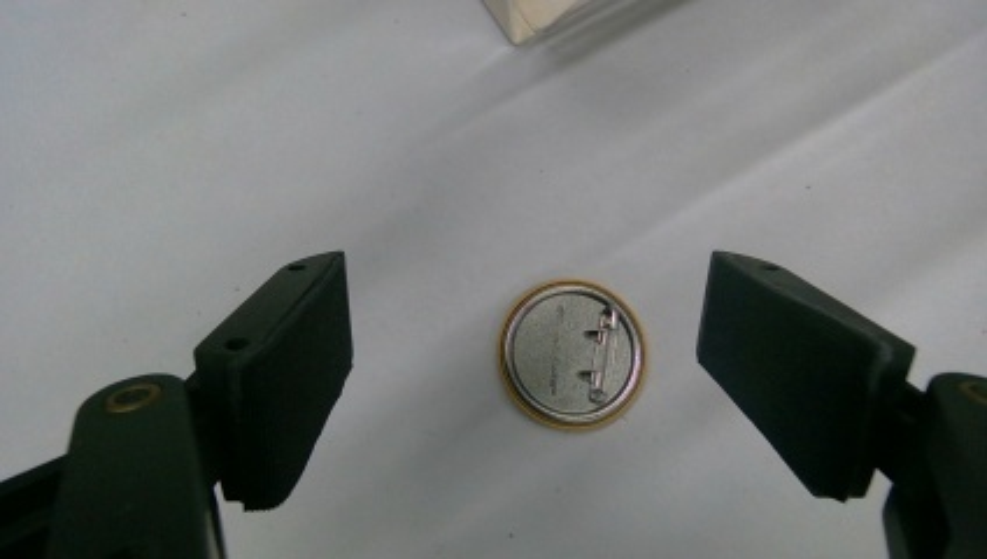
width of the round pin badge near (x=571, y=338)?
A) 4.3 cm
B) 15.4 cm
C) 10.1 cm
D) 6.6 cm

A) 4.3 cm

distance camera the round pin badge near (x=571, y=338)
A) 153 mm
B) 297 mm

A) 153 mm

